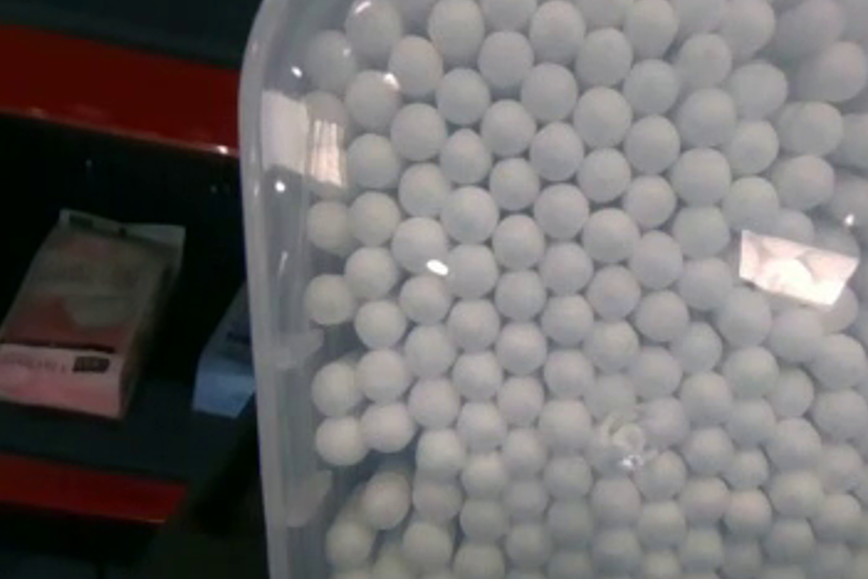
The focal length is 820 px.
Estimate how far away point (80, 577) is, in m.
0.936
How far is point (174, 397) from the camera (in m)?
0.707
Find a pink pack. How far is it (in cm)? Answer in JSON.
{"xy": [65, 352], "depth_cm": 67.8}
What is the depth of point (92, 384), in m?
0.666
